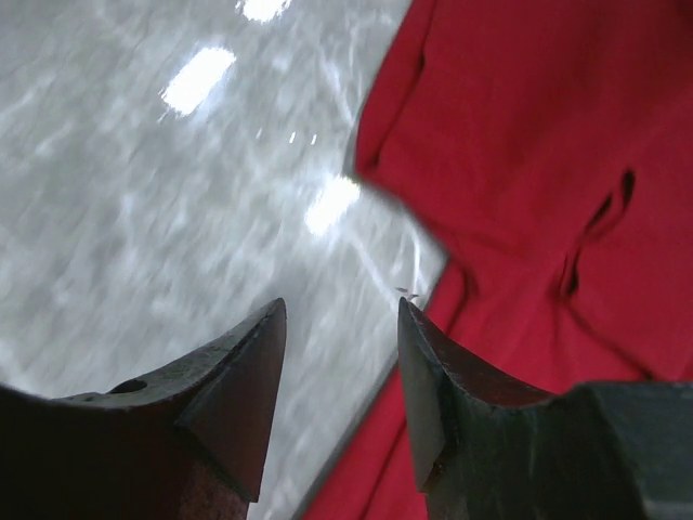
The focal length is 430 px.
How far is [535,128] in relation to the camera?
0.230 meters

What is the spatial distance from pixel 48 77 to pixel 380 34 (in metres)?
0.153

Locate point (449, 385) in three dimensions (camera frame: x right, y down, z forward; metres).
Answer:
(0.017, 0.023, 0.076)

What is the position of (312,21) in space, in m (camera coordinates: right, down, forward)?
(-0.020, -0.114, 0.204)

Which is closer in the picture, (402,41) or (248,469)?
(248,469)

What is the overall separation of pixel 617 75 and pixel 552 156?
5.8 cm

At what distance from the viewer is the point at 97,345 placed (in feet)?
0.664

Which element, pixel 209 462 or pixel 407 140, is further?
pixel 407 140

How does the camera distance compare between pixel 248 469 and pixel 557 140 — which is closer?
pixel 248 469

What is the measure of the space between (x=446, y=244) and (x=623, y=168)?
0.106 metres

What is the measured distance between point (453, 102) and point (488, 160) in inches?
1.43

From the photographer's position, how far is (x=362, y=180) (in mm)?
222

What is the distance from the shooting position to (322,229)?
220 millimetres

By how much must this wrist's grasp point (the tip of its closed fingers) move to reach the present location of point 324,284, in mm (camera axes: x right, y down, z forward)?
(-11, -4, 76)

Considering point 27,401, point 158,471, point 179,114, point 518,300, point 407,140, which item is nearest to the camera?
point 27,401

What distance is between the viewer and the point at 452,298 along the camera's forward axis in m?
0.238

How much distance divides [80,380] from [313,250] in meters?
0.128

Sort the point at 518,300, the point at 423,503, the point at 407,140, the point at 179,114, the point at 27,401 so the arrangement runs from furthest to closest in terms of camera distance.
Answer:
the point at 518,300
the point at 407,140
the point at 179,114
the point at 423,503
the point at 27,401

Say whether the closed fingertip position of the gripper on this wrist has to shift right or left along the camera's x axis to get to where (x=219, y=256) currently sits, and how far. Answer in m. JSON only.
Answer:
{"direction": "left", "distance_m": 0.062}

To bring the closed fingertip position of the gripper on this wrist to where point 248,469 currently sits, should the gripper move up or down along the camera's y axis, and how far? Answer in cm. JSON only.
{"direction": "down", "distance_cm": 3.2}

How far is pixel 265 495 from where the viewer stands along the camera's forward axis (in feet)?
0.772

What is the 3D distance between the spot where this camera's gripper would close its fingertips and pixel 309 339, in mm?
85

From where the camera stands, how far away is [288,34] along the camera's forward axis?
0.664ft

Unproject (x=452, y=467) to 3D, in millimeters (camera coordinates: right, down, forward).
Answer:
(16, 34, 68)

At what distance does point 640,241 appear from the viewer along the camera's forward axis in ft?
0.843

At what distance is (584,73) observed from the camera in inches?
9.10

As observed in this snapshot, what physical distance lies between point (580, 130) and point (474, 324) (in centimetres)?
12.1
